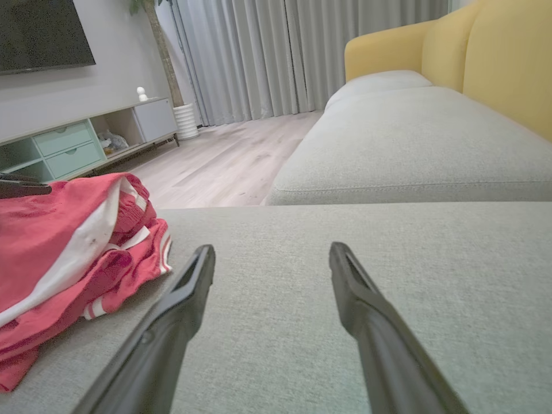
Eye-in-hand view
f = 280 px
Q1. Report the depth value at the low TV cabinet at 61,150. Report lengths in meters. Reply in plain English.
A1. Looking through the camera, the low TV cabinet at 61,150 is about 1.88 m away.

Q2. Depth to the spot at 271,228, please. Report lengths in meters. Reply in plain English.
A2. The distance from the camera to the spot at 271,228 is 0.33 m.

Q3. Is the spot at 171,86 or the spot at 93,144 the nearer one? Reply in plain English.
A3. Of the two, the spot at 171,86 and the spot at 93,144, the one nearest the camera is the spot at 93,144.

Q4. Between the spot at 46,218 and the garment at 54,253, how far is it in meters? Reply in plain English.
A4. The real-world distance between the garment at 54,253 and the spot at 46,218 is approximately 0.06 m.

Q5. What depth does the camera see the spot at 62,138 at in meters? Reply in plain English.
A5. The depth of the spot at 62,138 is 1.89 m.

